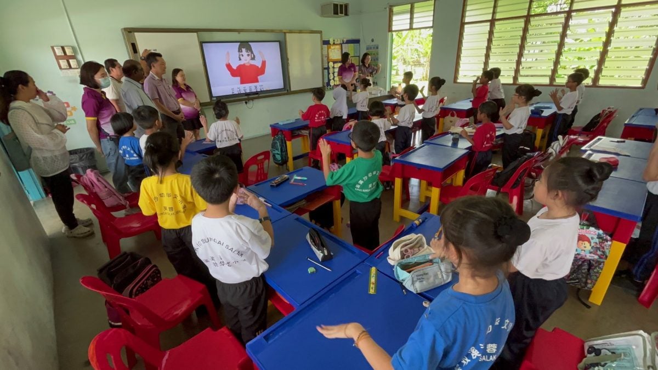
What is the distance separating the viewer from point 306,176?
2.46m

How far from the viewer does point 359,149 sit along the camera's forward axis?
6.54ft

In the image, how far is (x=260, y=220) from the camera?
1.53 meters

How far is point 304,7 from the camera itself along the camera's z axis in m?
6.61

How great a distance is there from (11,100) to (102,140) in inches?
27.7

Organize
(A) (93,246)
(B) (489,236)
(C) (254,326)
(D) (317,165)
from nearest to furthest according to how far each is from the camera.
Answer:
(B) (489,236) < (C) (254,326) < (A) (93,246) < (D) (317,165)

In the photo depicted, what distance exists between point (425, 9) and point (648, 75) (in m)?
4.32

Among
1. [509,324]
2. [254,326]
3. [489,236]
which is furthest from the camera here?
[254,326]

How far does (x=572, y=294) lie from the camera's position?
7.00 ft

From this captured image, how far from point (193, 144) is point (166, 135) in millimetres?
2137

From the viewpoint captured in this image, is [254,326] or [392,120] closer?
[254,326]

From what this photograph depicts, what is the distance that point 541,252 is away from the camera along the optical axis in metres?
1.18

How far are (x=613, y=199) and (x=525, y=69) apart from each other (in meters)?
5.34

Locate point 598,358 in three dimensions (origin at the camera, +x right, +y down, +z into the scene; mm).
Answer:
(1085, 698, 1183)

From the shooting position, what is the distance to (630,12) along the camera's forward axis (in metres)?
4.90

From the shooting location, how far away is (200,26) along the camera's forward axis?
5289mm

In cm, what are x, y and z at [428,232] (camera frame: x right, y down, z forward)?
(54, 26, 161)

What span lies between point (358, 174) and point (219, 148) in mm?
2270

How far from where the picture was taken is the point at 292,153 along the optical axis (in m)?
4.84

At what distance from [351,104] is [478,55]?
117 inches

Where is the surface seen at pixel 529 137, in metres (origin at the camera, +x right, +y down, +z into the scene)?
(2.69, -0.63, 3.94)

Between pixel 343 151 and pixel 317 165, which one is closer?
pixel 343 151
